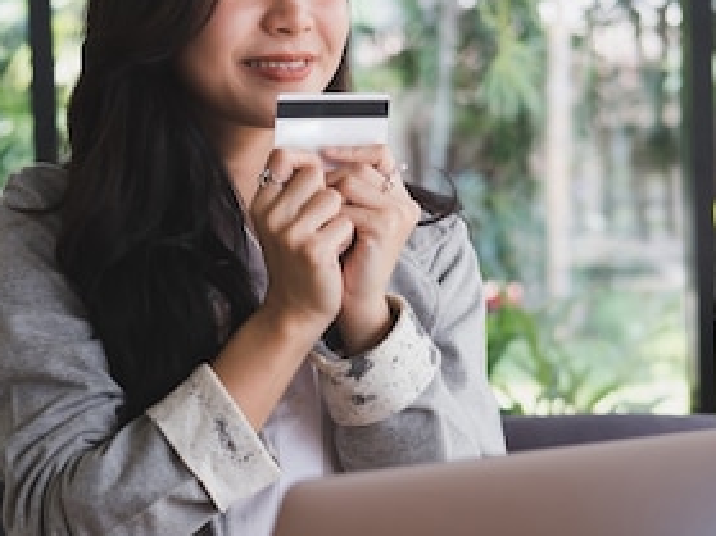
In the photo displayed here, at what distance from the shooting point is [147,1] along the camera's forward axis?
2009 mm

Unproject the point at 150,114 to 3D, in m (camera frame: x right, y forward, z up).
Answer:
(-0.20, 2.05, 0.15)

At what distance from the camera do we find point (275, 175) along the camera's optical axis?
1.77 m

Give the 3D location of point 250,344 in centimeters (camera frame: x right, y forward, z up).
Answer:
(-9, 178, -6)

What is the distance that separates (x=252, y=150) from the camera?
6.91 ft

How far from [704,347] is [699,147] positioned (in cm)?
41

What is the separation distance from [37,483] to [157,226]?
1.09 ft

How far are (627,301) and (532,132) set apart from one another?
0.40m

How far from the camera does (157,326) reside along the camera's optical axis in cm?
194

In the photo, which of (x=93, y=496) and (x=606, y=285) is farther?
(x=606, y=285)

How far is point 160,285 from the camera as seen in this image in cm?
197

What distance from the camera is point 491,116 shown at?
4406mm

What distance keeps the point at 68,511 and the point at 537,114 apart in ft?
9.15

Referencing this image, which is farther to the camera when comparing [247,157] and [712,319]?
[712,319]

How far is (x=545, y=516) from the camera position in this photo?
1181mm

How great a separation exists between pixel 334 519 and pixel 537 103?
3.37m

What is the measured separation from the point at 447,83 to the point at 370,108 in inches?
108

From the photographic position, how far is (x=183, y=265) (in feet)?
6.59

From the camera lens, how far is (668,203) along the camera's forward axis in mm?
4446

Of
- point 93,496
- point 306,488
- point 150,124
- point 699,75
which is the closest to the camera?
point 306,488

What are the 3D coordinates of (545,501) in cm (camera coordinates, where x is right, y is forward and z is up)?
(10, 117, -13)

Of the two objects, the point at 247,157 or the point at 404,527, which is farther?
the point at 247,157

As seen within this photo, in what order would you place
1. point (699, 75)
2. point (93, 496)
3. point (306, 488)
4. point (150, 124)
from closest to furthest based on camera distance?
1. point (306, 488)
2. point (93, 496)
3. point (150, 124)
4. point (699, 75)
